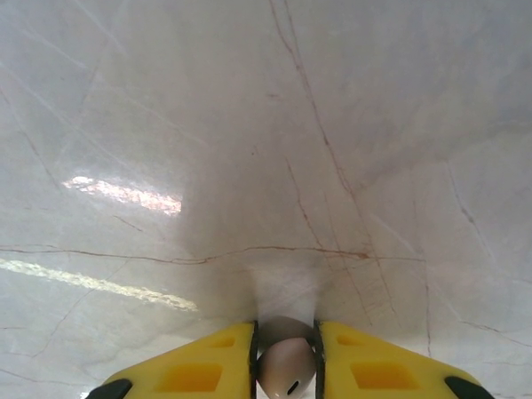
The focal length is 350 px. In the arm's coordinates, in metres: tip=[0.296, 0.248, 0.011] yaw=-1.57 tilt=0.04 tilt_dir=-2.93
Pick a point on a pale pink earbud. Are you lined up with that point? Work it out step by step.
Pale pink earbud: pixel (286, 373)
Going straight down, the gripper lands at: (285, 341)
Gap right in the picture ≈ 0.000 m
Gap up in the picture ≈ -0.002 m
Picture right, in the arm's axes = (cos(yaw), sin(yaw)) = (cos(-1.57), sin(-1.57)) = (0.001, -1.000)
Picture up, in the arm's axes = (-sin(yaw), cos(yaw)) = (1.000, 0.001)
Move = gap right × picture right + gap up × picture up = 0.000 × (0.001, -1.000) + (-0.002) × (1.000, 0.001) = (-0.002, 0.000) m
Goal = tip + move = (0.296, 0.248) + (-0.002, 0.000) = (0.294, 0.248) m
Length of the move = √((-0.002)² + 0.000²) = 0.002 m
Lined up (within 0.02 m)? 0.002 < 0.02, so yes
